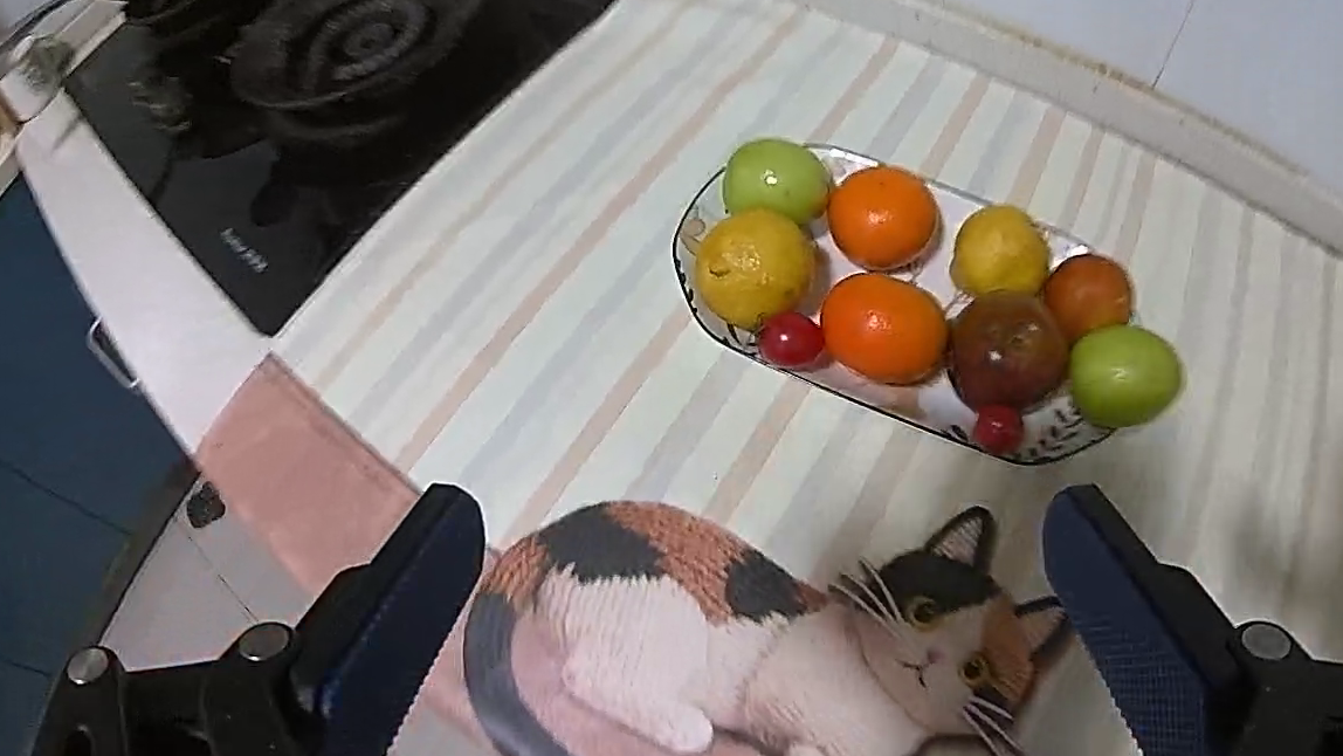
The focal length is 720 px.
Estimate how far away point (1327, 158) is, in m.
0.415
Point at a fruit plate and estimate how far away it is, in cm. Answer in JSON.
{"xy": [1056, 431], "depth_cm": 36.0}
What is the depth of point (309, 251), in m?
0.433
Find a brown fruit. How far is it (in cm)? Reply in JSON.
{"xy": [1004, 341], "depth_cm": 33.5}
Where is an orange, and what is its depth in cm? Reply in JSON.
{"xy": [881, 325], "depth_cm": 34.2}
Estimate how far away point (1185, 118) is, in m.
0.463
